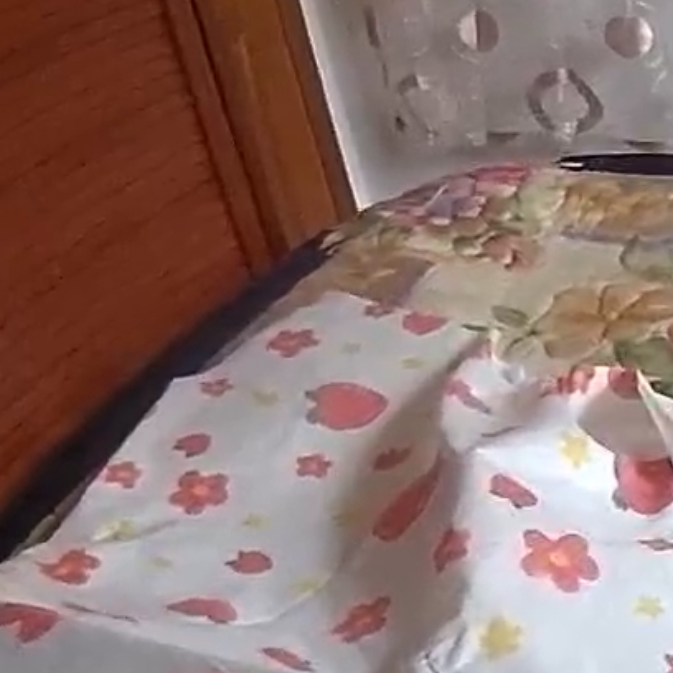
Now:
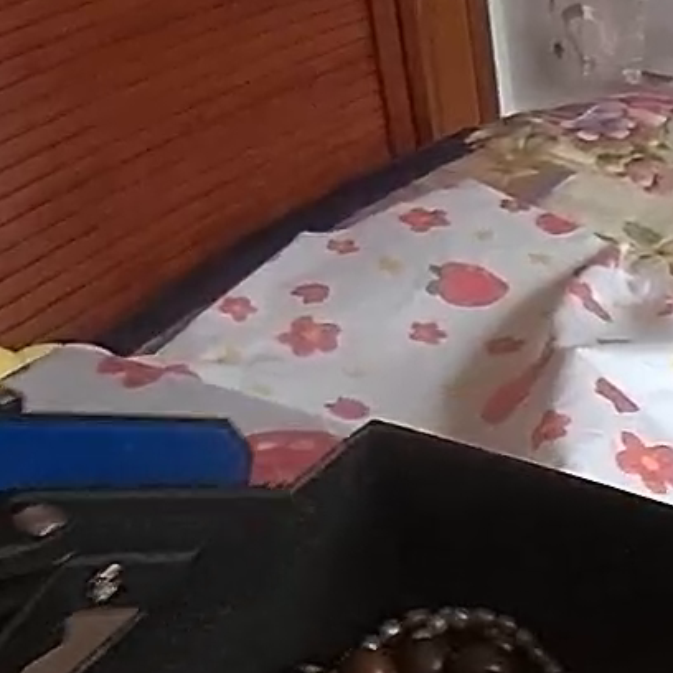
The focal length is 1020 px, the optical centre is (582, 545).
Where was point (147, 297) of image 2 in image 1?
[32, 472]
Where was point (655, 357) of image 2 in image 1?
[543, 444]
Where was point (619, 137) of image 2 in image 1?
[472, 216]
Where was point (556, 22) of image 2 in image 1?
[393, 96]
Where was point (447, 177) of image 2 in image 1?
[308, 292]
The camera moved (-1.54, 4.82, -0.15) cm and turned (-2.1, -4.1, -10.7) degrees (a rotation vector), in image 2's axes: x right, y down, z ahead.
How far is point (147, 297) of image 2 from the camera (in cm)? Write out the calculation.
Same point in image 1: (32, 472)
Lens distortion: too large to triangulate
Depth: about 98.1 cm
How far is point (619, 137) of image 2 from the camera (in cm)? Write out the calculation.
Same point in image 1: (472, 216)
Lens distortion: too large to triangulate
Depth: about 122.7 cm
